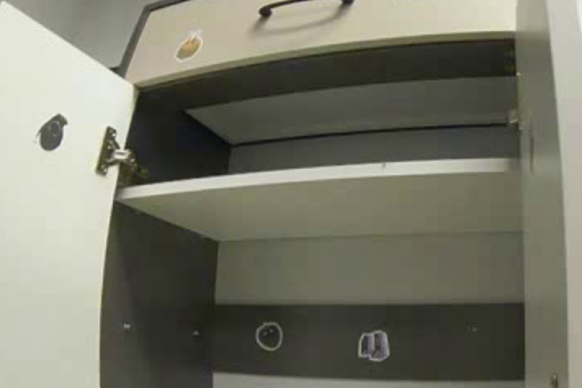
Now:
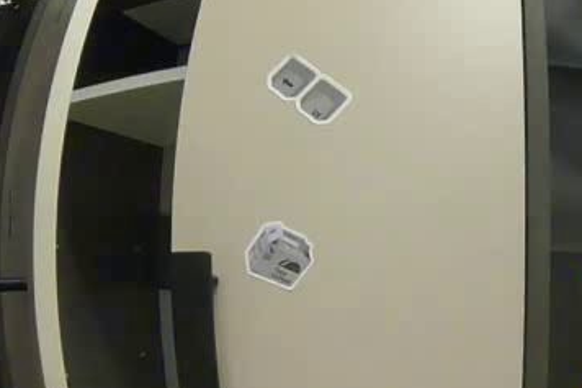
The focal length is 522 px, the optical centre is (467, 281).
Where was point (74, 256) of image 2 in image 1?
[140, 333]
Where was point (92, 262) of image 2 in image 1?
[154, 340]
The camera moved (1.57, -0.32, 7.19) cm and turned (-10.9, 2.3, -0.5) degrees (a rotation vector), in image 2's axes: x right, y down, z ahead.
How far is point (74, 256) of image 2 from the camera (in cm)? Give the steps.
Match in image 1: (140, 333)
Lens distortion: too large to triangulate
Estimated depth ≈ 46.2 cm
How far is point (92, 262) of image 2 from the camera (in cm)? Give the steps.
Match in image 1: (154, 340)
Lens distortion: too large to triangulate
Estimated depth ≈ 50.0 cm
